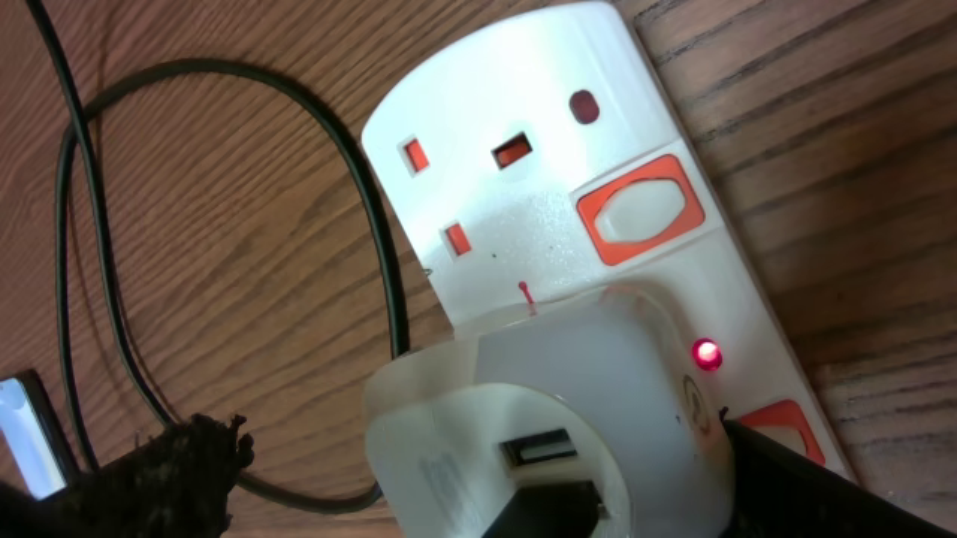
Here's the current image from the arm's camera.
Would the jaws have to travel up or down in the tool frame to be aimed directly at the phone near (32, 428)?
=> Down.
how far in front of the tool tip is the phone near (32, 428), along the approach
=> 17.1 cm.
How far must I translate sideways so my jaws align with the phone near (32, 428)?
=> Left by 29.3 cm.
